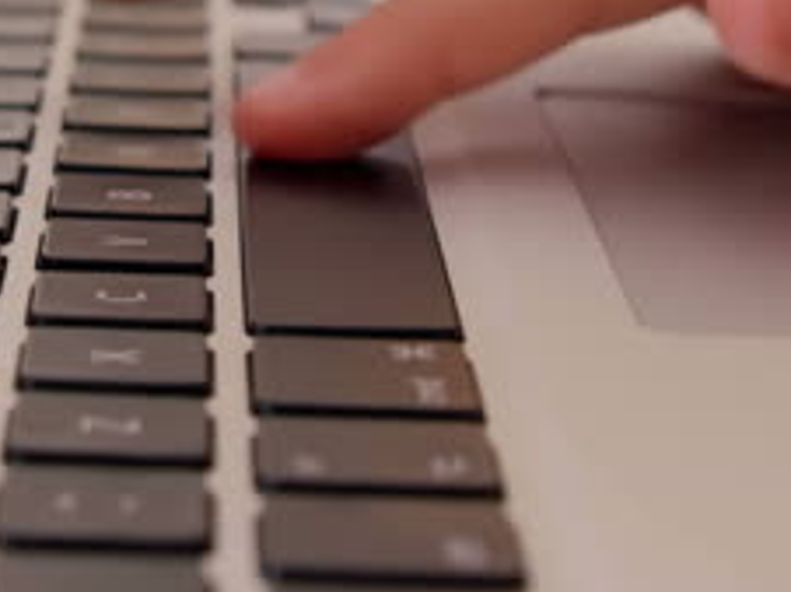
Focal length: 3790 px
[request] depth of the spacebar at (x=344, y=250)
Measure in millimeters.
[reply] approx. 317 mm
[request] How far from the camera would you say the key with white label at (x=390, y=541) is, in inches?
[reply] approx. 9.7 in
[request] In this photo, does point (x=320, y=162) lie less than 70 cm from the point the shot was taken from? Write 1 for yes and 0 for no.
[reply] 1
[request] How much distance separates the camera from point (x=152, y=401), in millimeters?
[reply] approx. 270 mm
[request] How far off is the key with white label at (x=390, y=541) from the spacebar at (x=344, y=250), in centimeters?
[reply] approx. 7.3 cm
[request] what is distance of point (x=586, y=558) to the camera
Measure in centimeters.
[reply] approx. 25.2 cm
